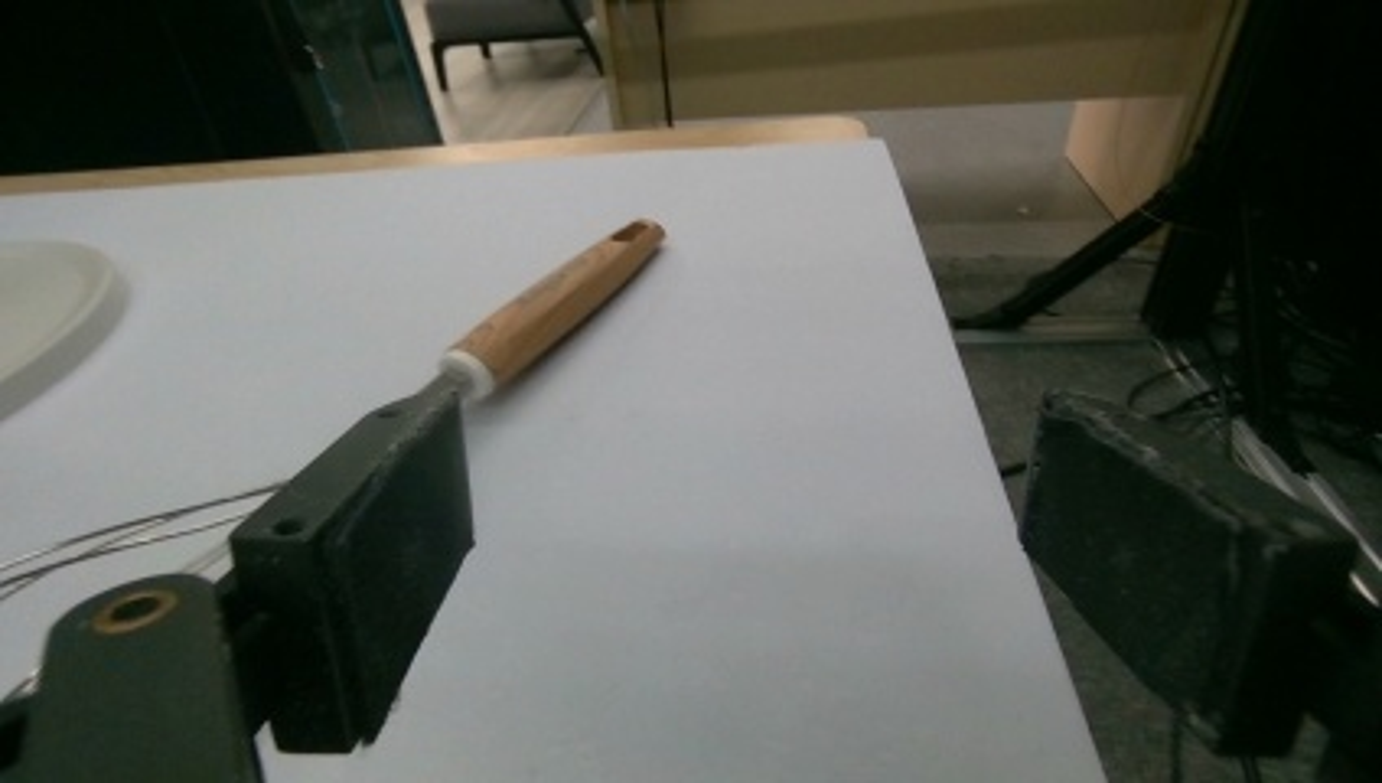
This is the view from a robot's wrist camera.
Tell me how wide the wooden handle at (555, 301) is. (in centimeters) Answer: 2.1
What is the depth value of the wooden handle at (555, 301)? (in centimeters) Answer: 24.7
